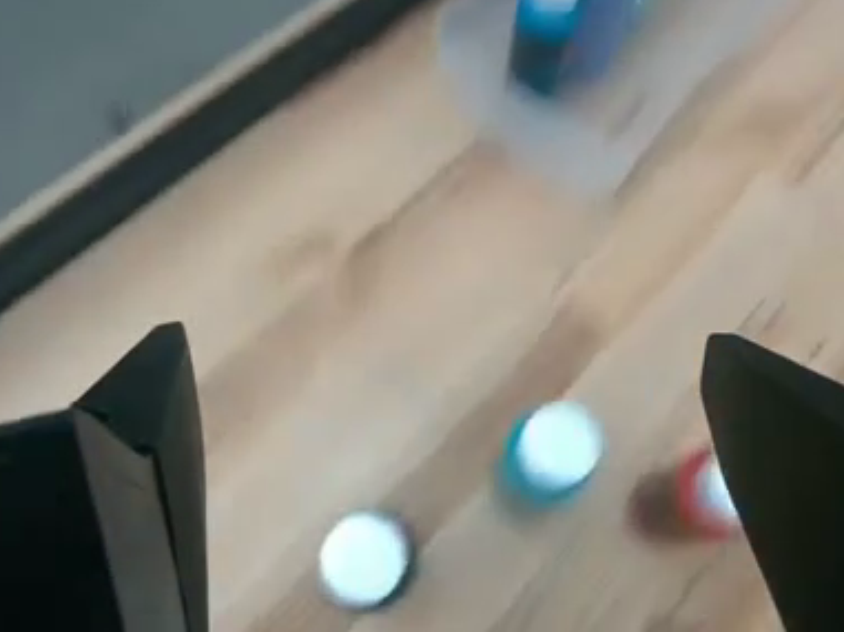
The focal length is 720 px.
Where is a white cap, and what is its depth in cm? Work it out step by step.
Position in the image: (561, 435)
Edges: (559, 402), (559, 488)
Apparent size = 488 - 402 = 86 px
Actual size: about 2.9 cm
Depth = focal length * actual size / apparent size = 720 * 2.9 / 86 = 24.3 cm
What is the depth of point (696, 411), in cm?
35.6
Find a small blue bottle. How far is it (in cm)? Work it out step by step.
Position in the image: (548, 9)
Edges: (516, 10), (580, 20)
Apparent size = sqrt((580 - 516)^2 + (20 - 10)^2) = 65 px
Actual size: about 3.3 cm
Depth = focal length * actual size / apparent size = 720 * 3.3 / 65 = 36.6 cm
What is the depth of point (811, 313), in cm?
38.3
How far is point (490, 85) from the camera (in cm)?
43.1
